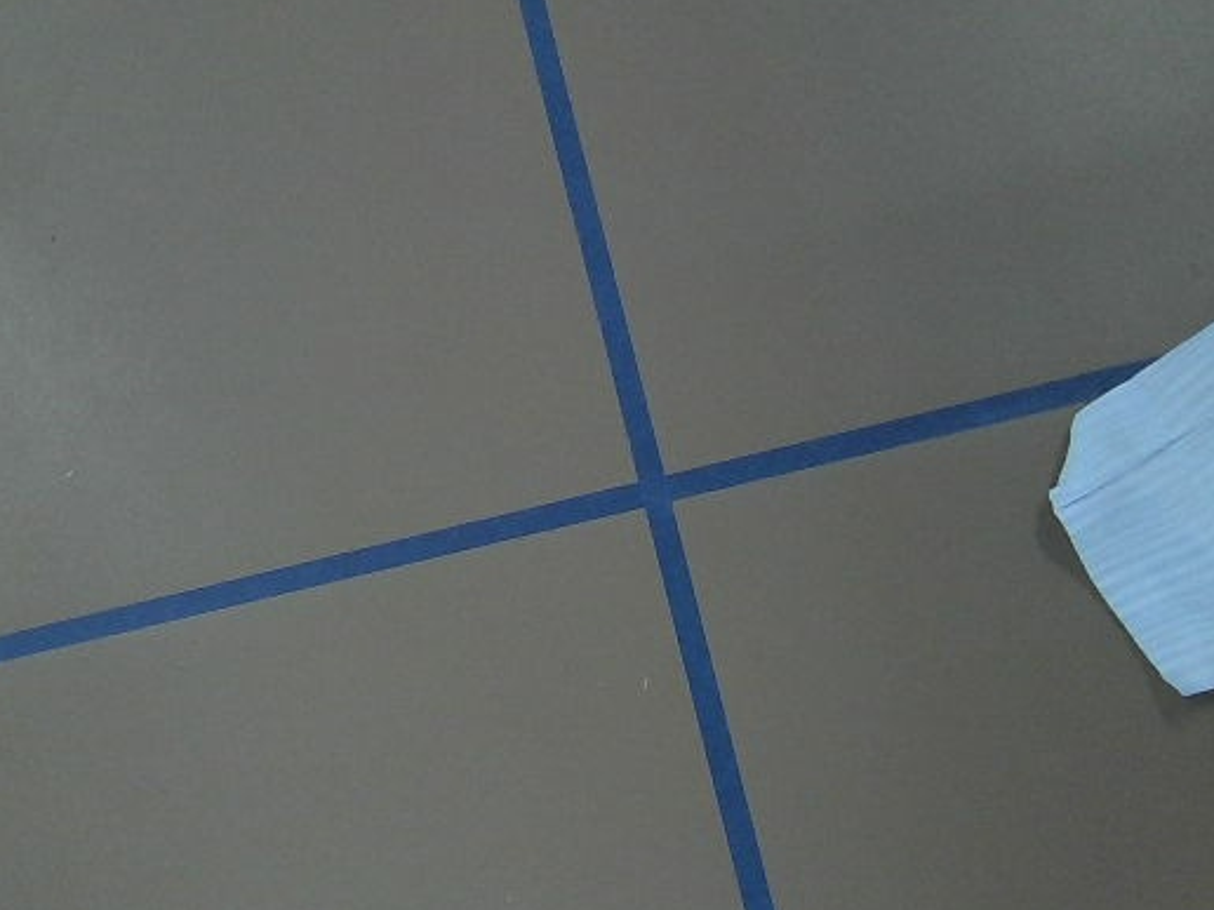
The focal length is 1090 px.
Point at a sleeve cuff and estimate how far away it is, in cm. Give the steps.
Position in the image: (1201, 523)
Endpoints: (1171, 351), (1171, 687)
Apparent span = 687 - 351 = 336 px
True span ≈ 11.7 cm
Distance = focal length × true span / apparent span = 1090 × 11.7 / 336 = 38.0 cm
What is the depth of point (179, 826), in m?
0.400
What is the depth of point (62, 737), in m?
0.408
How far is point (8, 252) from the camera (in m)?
0.434
